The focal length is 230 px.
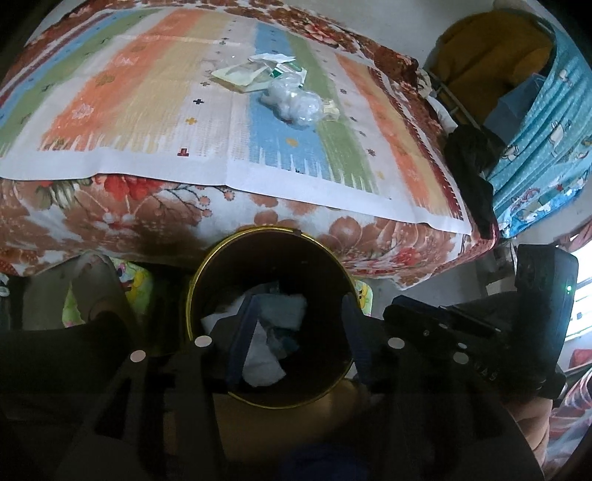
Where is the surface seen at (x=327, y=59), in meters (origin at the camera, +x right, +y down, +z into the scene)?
(0.101, -0.663, 0.608)

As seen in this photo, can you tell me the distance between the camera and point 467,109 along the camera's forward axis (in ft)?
2.655

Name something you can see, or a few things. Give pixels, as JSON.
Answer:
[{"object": "crumpled clear plastic bag", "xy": [294, 104]}, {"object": "blue patterned curtain", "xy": [543, 147]}]

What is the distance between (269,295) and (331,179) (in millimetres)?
238

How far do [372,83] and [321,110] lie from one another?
0.647 m

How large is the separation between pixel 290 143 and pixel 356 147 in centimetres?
16.0

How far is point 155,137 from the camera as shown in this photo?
21.1 cm

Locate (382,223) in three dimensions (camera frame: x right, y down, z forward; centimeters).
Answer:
(14.4, -3.6, 37.3)

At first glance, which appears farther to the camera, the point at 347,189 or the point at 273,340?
the point at 273,340

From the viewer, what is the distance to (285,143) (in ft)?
0.977

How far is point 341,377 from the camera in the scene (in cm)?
27.5

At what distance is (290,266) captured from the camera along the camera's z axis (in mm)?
408

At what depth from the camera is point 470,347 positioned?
9.9cm

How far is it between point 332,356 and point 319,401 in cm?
7.7

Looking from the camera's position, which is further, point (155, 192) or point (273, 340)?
point (273, 340)

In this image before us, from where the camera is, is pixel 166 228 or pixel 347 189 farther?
pixel 347 189

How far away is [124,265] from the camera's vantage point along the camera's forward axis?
15.86 inches

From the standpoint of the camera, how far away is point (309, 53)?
555mm
